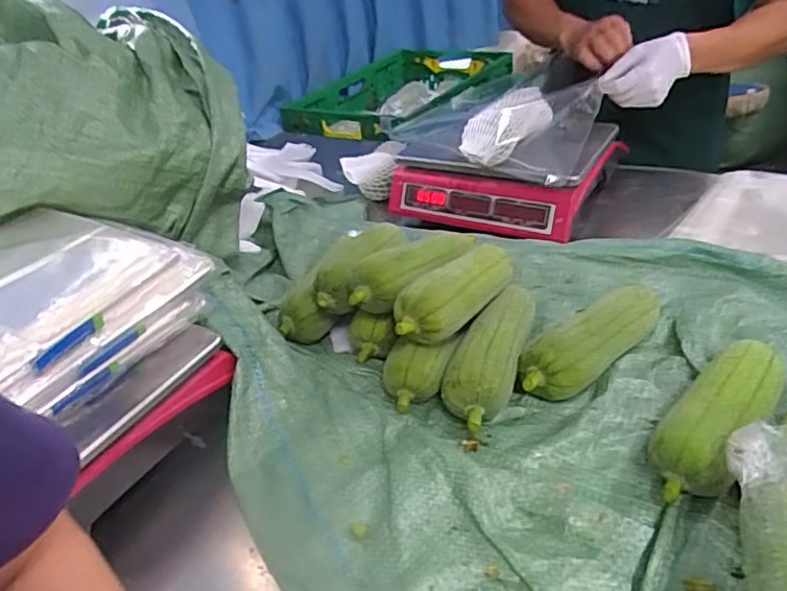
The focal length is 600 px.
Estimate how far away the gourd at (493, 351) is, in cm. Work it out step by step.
Edges: (529, 292), (468, 430)
Actual size ≈ 16.2 cm
Size in pixels = √((529 - 468)² + (430 - 292)²) = 151 px
Distance = focal length · actual size / size in pixels = 600 · 16.2 / 151 = 64.4 cm
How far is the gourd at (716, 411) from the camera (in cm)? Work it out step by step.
Edges: (761, 341), (665, 502)
Actual size ≈ 16.4 cm
Size in pixels = √((761 - 665)² + (502 - 341)²) = 187 px
Distance = focal length · actual size / size in pixels = 600 · 16.4 / 187 = 52.6 cm
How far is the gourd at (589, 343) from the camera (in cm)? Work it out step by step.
Edges: (520, 389), (659, 297)
Actual size ≈ 17.4 cm
Size in pixels = √((659 - 520)² + (389 - 297)²) = 167 px
Distance = focal length · actual size / size in pixels = 600 · 17.4 / 167 = 62.5 cm
